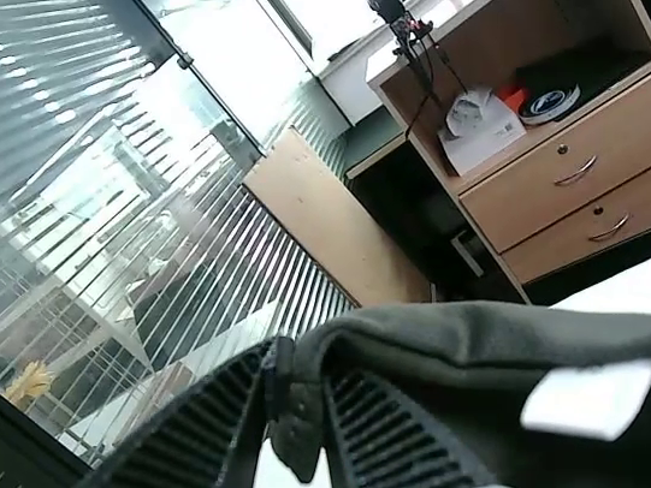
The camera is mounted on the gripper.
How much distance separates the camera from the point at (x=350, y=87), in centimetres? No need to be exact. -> 265 cm.
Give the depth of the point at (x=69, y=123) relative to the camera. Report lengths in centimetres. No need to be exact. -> 117 cm.
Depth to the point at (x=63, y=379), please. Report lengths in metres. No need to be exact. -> 0.85 m.
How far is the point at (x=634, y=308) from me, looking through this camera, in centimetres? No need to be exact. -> 55 cm.
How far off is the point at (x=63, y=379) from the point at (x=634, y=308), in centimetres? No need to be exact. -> 80 cm.
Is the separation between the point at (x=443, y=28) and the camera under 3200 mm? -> Yes.
